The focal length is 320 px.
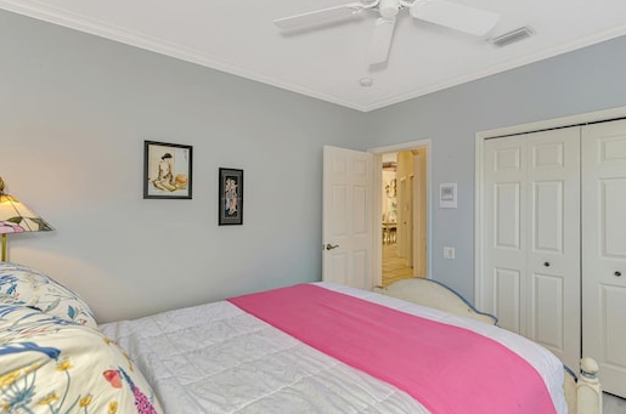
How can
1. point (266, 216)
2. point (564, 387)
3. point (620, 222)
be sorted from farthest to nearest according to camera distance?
point (266, 216) > point (620, 222) > point (564, 387)

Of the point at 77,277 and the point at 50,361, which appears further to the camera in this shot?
the point at 77,277

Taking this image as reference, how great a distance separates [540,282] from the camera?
8.21ft

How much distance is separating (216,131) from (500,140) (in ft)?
8.27

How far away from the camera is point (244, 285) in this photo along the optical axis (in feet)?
10.0

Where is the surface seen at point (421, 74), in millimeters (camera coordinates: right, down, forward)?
(1030, -1242, 2974)

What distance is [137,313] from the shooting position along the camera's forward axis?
99.9 inches

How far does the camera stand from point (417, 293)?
2.18 m

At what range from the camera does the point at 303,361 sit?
1307mm

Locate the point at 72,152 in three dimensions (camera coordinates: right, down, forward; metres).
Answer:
(-1.61, -0.37, 2.35)

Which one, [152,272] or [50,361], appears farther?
[152,272]

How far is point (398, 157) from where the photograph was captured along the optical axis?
7.05 m

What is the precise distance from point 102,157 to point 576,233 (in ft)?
11.7

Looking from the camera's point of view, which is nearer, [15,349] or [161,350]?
[15,349]

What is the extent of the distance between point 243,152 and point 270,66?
81cm

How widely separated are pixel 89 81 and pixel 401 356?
2.66 m

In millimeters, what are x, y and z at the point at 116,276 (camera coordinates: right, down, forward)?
(-1404, 505, 2460)

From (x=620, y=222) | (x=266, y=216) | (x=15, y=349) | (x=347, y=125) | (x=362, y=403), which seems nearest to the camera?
(x=15, y=349)

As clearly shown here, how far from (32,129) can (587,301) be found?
4.04 metres

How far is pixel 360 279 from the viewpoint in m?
3.72

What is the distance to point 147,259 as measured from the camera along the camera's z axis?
2593 mm

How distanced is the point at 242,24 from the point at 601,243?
9.95 ft

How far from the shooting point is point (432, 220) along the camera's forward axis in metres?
3.24
